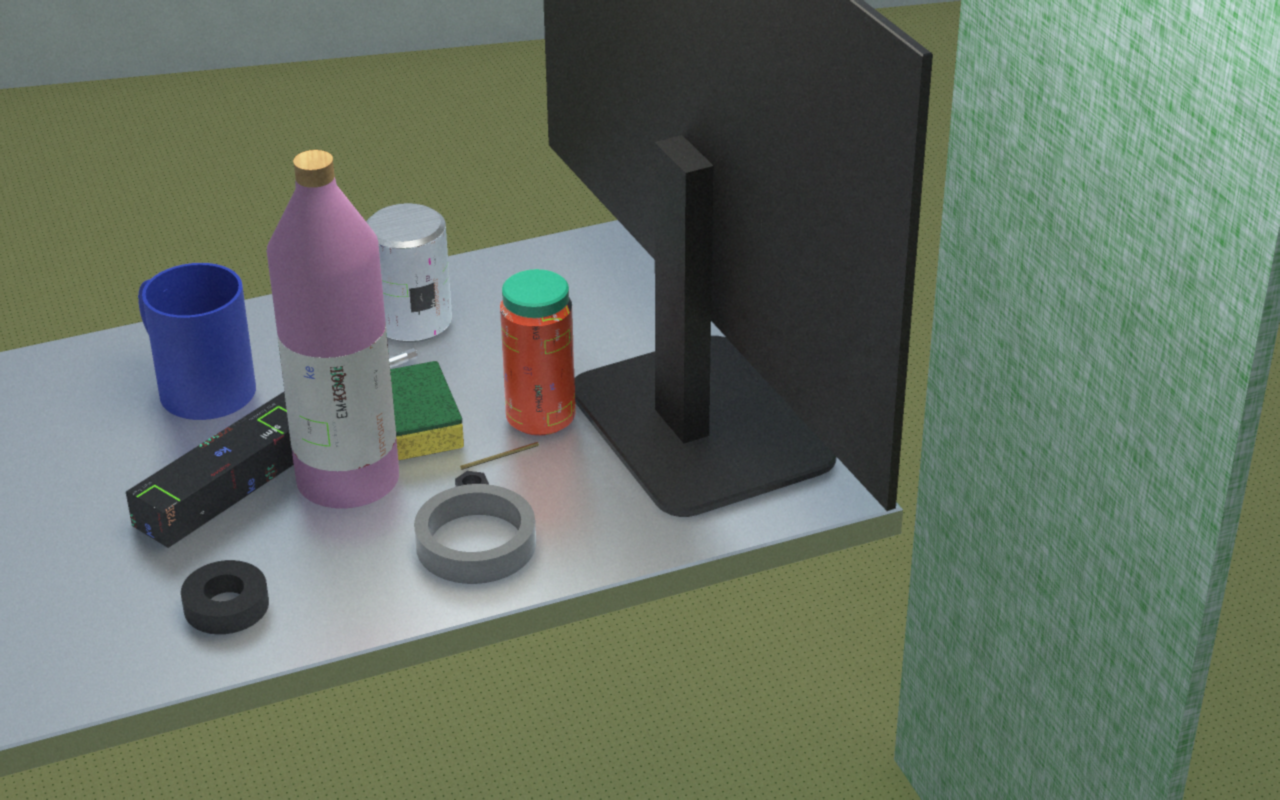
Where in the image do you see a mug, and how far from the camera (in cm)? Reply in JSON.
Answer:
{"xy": [199, 345], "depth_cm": 188.7}

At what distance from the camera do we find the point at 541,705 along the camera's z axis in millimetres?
2957

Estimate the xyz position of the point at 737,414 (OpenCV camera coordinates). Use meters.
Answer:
(0.086, 0.013, 1.919)

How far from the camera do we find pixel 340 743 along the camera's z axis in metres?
2.90

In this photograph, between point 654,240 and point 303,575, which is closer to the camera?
point 303,575

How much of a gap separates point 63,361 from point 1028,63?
0.96 metres

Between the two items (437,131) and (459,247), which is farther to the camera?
(437,131)

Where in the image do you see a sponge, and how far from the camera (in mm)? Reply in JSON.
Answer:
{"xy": [424, 411], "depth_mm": 1887}

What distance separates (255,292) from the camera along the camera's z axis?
12.386 feet

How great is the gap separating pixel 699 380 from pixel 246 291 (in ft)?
6.78

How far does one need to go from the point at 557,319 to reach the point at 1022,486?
71.0cm

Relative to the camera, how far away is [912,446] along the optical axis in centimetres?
341.3

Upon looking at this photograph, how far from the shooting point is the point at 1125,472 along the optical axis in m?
2.12

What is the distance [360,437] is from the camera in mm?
1795

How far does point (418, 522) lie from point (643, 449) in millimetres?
216

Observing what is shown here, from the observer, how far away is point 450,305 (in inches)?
80.34

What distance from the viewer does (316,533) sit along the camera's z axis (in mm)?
1807

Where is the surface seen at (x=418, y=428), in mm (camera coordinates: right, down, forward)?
(-190, 24, 1870)
